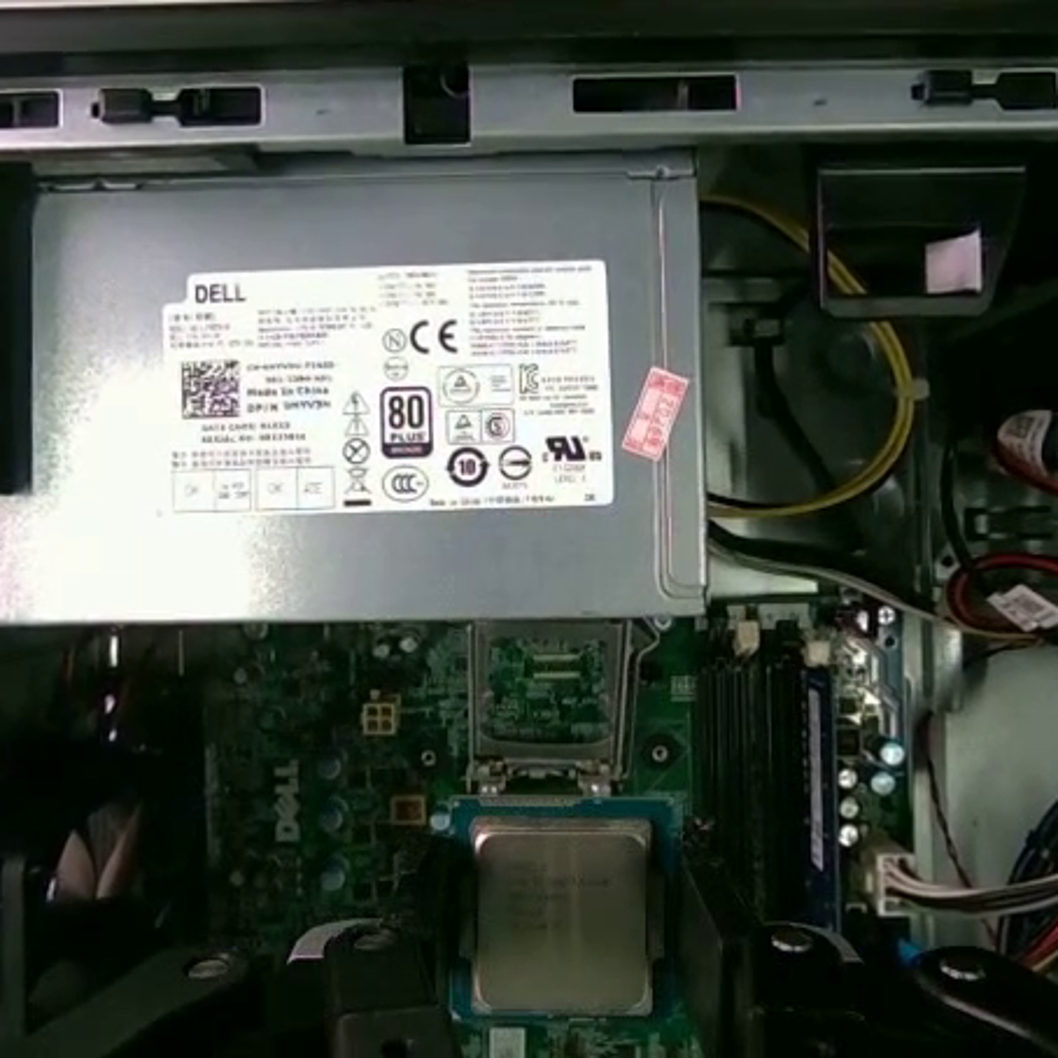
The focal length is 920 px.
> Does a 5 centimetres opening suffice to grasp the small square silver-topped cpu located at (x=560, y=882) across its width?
yes
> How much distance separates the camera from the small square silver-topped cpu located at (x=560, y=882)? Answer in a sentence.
From the viewpoint of this photo, the small square silver-topped cpu located at (x=560, y=882) is 15.0 centimetres away.
